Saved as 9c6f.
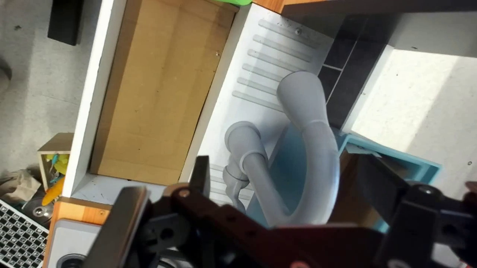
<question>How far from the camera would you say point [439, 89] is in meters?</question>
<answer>1.141 metres</answer>
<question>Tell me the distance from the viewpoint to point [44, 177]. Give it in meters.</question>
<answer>0.807 metres</answer>
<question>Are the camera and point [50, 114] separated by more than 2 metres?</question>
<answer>no</answer>
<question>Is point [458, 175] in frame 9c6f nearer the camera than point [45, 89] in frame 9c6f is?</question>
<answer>no</answer>
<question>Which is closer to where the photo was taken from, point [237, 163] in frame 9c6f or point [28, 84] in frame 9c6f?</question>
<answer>point [237, 163] in frame 9c6f</answer>
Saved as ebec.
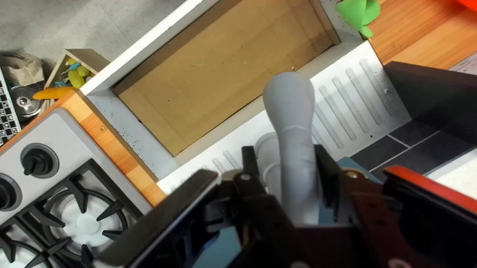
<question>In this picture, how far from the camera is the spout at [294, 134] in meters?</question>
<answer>0.158 metres</answer>
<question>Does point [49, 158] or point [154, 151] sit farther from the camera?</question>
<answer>point [154, 151]</answer>
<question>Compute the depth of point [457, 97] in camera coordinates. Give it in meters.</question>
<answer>0.234 metres</answer>
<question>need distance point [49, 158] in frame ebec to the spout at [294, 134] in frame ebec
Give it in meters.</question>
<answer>0.347 metres</answer>
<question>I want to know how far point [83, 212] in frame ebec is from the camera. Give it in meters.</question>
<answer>0.366 metres</answer>
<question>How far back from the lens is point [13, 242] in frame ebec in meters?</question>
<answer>0.388 metres</answer>
